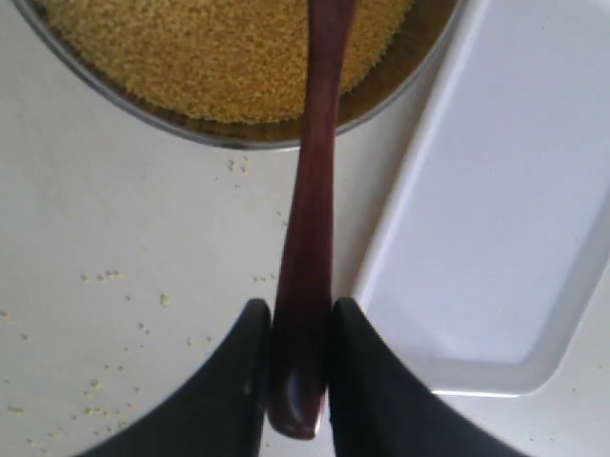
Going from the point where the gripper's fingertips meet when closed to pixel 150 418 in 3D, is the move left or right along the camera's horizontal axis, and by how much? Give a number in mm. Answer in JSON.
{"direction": "left", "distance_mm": 21}

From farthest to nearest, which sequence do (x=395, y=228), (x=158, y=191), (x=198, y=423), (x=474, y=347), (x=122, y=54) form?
(x=474, y=347) → (x=395, y=228) → (x=158, y=191) → (x=122, y=54) → (x=198, y=423)

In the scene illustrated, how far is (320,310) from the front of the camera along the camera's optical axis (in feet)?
0.35

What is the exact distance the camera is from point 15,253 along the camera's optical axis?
182mm

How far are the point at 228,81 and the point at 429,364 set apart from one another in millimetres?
225

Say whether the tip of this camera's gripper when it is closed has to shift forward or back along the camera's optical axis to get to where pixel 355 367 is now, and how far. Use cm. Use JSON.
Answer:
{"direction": "back", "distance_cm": 3.5}

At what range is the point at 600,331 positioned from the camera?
36.9cm

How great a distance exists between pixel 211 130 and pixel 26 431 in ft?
0.55

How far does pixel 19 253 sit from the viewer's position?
183mm

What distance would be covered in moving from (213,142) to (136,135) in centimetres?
6.8

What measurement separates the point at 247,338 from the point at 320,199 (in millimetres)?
35

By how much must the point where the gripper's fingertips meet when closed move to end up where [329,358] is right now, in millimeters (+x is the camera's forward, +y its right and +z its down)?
(-13, 6, 2)

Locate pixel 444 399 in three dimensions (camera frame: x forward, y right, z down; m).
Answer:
(0.316, 0.094, 0.127)

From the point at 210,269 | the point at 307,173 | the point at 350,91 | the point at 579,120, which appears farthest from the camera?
the point at 579,120

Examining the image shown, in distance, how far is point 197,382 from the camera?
0.260 ft

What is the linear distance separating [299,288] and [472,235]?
20.1 cm

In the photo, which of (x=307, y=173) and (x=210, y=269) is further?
(x=210, y=269)

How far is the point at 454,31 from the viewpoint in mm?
224

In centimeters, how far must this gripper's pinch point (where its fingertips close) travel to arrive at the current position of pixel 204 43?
8.9

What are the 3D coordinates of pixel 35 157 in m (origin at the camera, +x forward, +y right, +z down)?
(0.175, -0.098, -0.019)

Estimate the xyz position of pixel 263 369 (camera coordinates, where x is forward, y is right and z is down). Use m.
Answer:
(0.090, -0.008, 0.031)

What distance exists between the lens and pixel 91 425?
0.716 feet

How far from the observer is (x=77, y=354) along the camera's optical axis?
20.5 centimetres

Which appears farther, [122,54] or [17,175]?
[17,175]

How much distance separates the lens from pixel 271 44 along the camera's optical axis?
0.494ft

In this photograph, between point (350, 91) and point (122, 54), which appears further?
point (350, 91)
